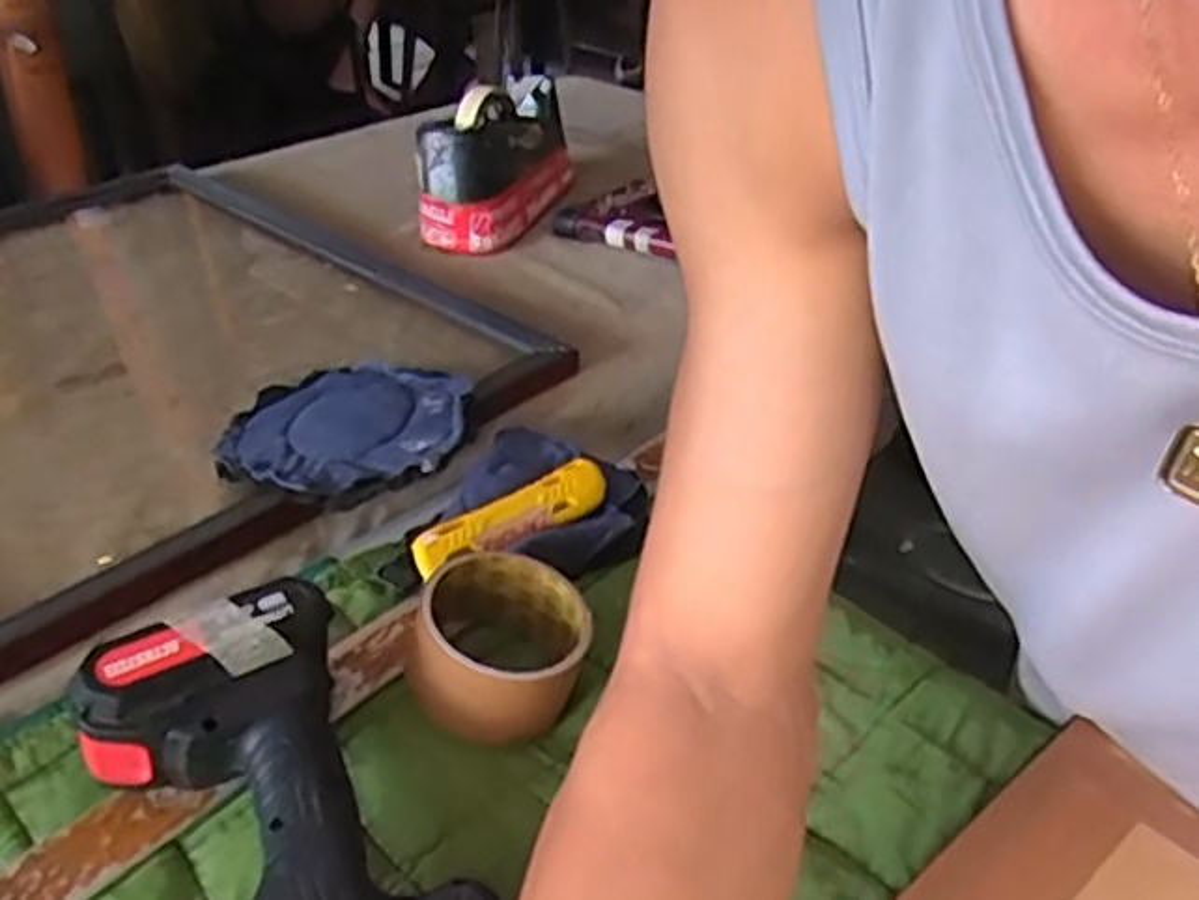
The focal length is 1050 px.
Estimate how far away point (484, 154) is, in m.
0.953
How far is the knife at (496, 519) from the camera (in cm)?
60.4
